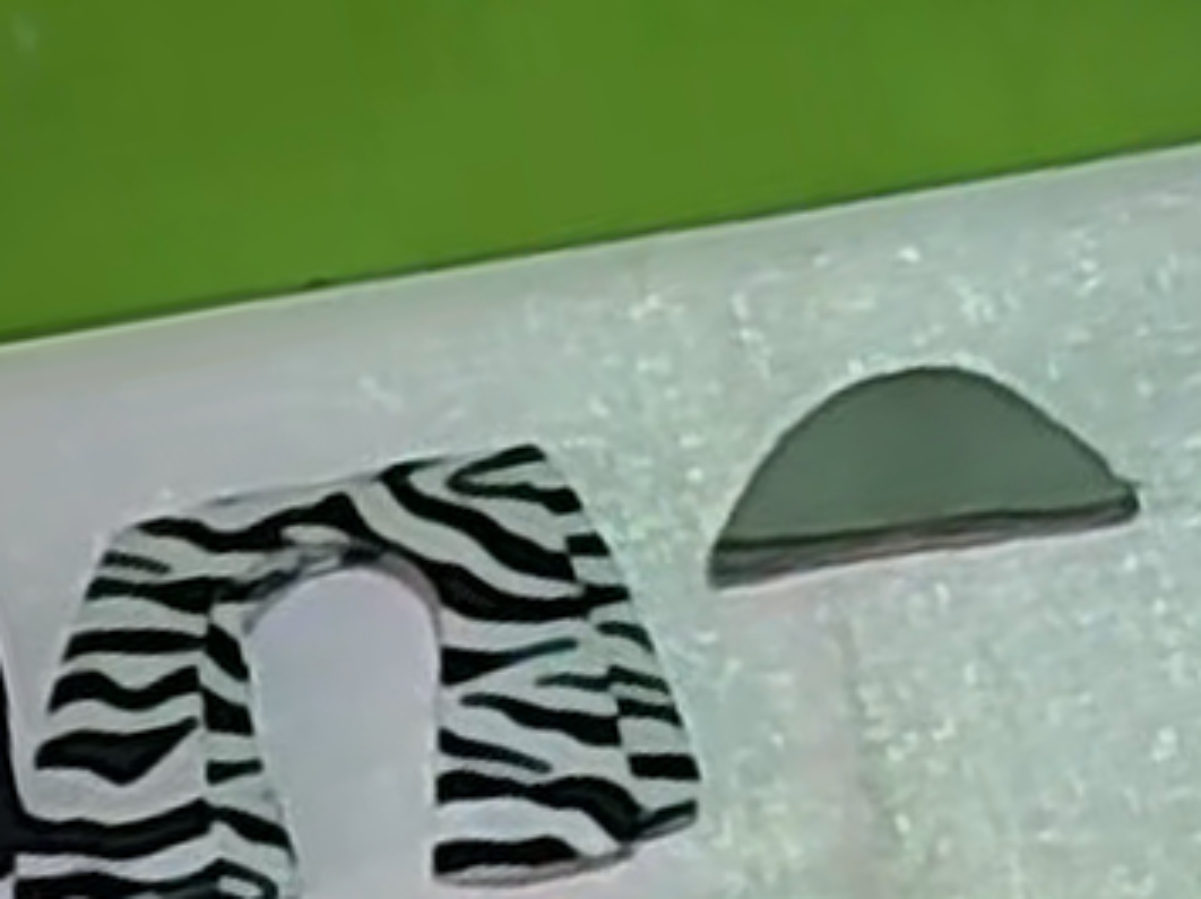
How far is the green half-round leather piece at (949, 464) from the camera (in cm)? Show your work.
Endpoints: (708, 555), (1135, 488)
Physical size ≈ 11.9 cm
Apparent size = √((1135 - 708)² + (555 - 488)²) = 432 px
Focal length ≈ 2700 px
Depth = focal length × physical size / apparent size = 2700 × 11.9 / 432 = 74.4 cm
